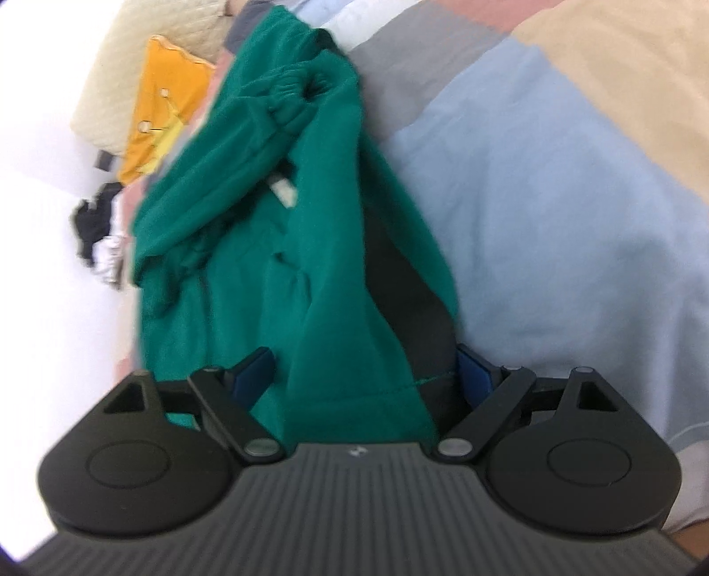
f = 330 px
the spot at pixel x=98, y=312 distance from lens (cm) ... 115.4
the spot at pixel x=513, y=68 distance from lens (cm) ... 16.2
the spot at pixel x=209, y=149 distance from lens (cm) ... 29.4
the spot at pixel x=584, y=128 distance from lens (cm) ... 12.4
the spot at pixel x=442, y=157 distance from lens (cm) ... 18.7
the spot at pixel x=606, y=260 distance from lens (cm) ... 11.0
